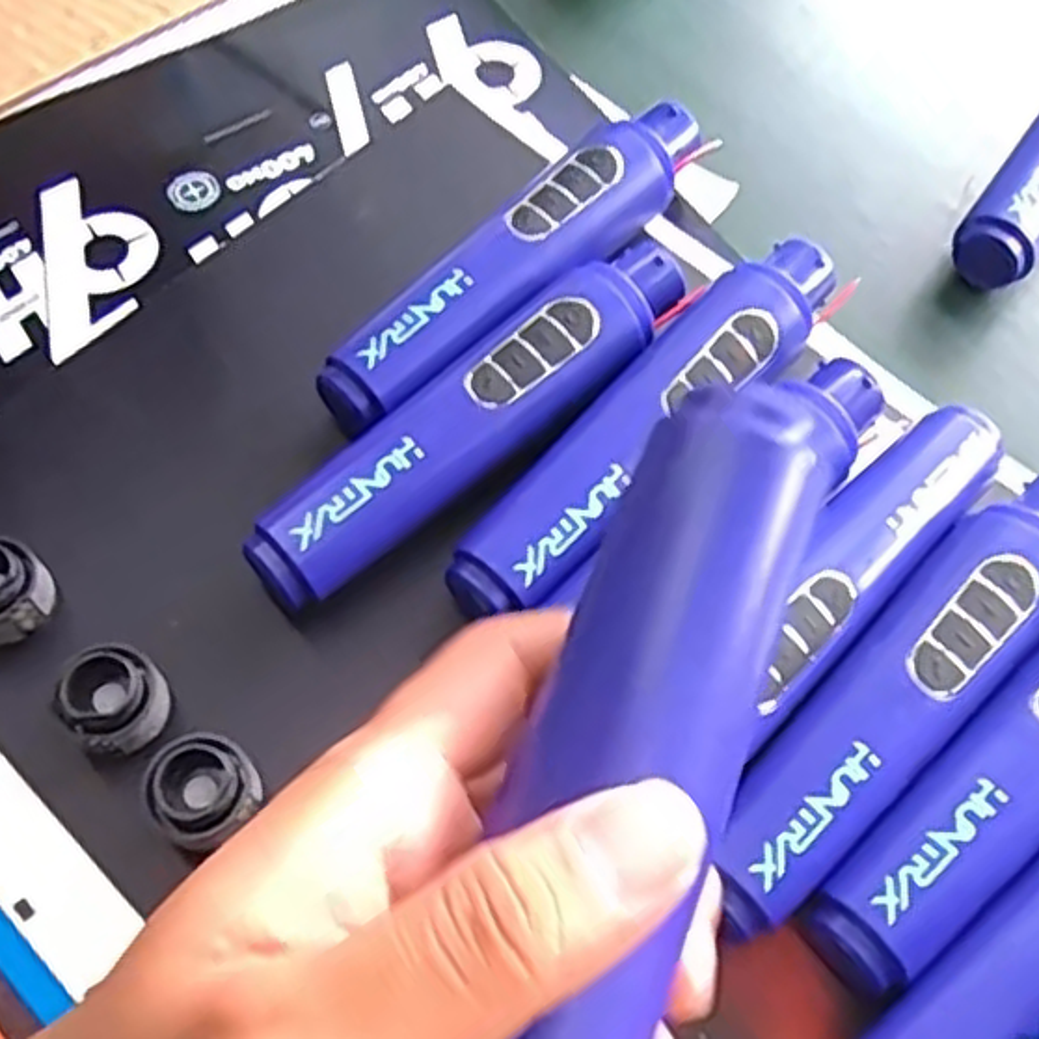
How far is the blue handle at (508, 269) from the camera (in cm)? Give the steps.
Endpoints: (327, 408), (695, 120)
True size: about 16.7 cm
Apparent size = sqrt((695 - 327)^2 + (408 - 120)^2) = 467 px
Focal length: about 1080 px
Distance = focal length * true size / apparent size = 1080 * 16.7 / 467 = 38.6 cm
